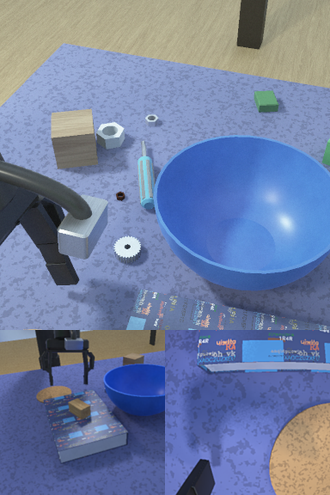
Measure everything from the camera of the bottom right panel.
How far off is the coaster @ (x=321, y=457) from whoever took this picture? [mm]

131 mm

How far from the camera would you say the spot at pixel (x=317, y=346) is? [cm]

10.1 cm

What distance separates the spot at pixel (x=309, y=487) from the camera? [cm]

13.2 cm

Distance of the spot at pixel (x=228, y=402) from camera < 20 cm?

Yep

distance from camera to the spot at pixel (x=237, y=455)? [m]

0.137 m

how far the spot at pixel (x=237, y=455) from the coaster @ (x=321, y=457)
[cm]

6.8 cm

